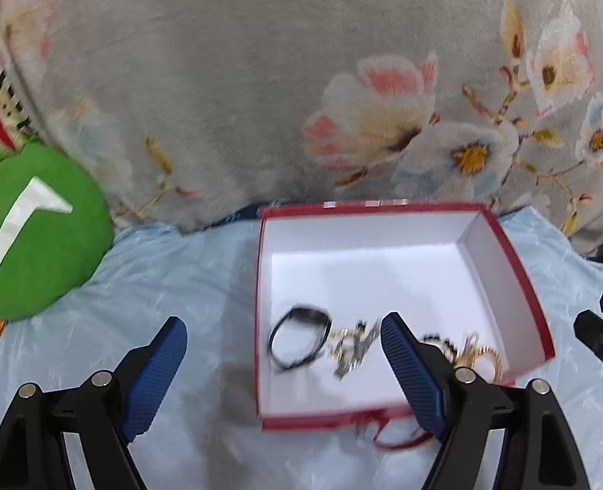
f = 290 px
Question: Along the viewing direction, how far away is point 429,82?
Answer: 29.7 centimeters.

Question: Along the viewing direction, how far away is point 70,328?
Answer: 33.6 centimeters.

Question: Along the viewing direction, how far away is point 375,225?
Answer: 39.1 centimeters.

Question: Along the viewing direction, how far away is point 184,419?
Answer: 26.7 centimeters.

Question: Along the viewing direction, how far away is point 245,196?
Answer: 46.8 centimeters.

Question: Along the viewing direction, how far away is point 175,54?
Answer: 27.1 centimeters.

